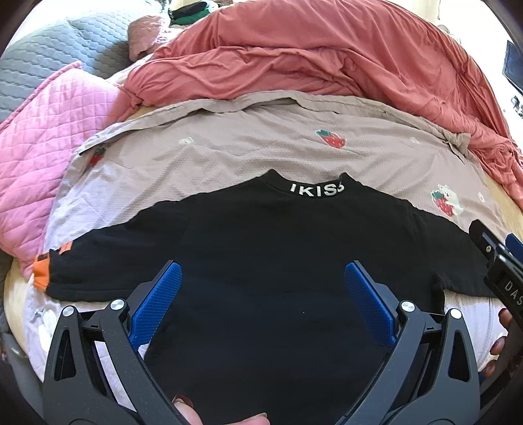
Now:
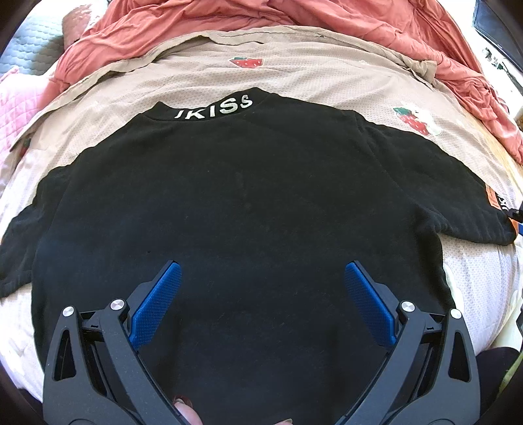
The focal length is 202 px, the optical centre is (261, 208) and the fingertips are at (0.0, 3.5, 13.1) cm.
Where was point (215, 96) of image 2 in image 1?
[315, 173]
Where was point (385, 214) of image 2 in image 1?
[415, 277]
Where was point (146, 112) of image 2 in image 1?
[264, 178]
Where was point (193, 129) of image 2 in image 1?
[305, 204]
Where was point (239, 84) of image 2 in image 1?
[329, 163]
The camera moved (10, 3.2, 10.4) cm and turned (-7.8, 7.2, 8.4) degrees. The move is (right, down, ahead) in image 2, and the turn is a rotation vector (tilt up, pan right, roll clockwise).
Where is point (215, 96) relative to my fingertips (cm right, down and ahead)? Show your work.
Match in image 1: (315, 173)
Lens distortion: too large to triangulate
Depth ≈ 23.3 cm
Right of the camera ≈ -6.0 cm
Down from the camera ≈ -14.9 cm
From the fingertips = (right, down, depth) − fingertips = (-6.0, -14.9, 23.3) − (0.0, 3.5, 13.1) = (-6.0, -18.4, 10.2) cm
Between the fingers? no
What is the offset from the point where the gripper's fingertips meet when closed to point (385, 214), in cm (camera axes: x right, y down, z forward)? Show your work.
Match in image 1: (415, 277)
Lens distortion: too large to triangulate
Depth ≈ 15.0 cm
Right of the camera ≈ 10.7 cm
Down from the camera ≈ 0.5 cm
From the fingertips = (right, down, depth) − fingertips = (10.7, 0.5, 15.0) − (0.0, 3.5, 13.1) = (10.7, -3.0, 1.9) cm
Between the fingers? no
